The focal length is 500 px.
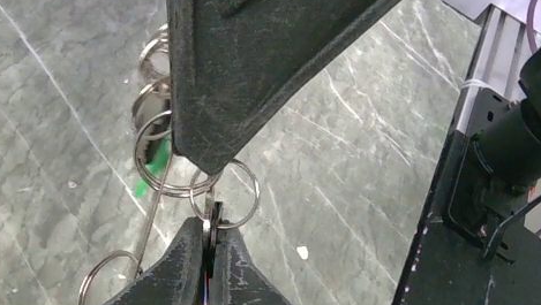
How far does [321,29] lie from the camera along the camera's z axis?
0.11m

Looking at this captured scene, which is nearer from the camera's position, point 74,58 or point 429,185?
point 74,58

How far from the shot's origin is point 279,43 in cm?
11.0

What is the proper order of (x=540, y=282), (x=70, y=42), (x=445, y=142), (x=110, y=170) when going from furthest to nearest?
(x=445, y=142), (x=540, y=282), (x=70, y=42), (x=110, y=170)

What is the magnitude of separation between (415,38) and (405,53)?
0.122ft

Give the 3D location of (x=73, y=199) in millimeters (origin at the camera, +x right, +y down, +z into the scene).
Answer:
(-124, 30, 302)

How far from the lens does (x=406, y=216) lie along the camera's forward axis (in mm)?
404

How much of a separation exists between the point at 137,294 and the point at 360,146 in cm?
35.8

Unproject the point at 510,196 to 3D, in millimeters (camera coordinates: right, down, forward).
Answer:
(209, 39, 447)

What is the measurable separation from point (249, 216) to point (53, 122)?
0.485 feet

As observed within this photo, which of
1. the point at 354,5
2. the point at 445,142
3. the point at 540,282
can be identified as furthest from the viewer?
the point at 445,142

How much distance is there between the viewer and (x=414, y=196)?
0.42 meters

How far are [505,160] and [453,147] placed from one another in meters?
0.05

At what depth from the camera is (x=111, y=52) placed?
1.254 ft

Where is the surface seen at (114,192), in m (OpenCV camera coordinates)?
(-0.101, 0.026, 0.316)

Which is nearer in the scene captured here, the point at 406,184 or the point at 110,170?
the point at 110,170

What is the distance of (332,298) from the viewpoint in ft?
1.10

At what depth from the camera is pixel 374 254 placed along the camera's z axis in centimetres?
37.0

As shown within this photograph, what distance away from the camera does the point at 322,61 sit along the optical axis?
113 mm

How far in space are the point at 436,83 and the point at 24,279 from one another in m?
0.43

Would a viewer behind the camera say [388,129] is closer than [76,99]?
No

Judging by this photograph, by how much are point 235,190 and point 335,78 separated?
16.9 centimetres

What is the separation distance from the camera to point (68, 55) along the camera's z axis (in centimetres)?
36.4
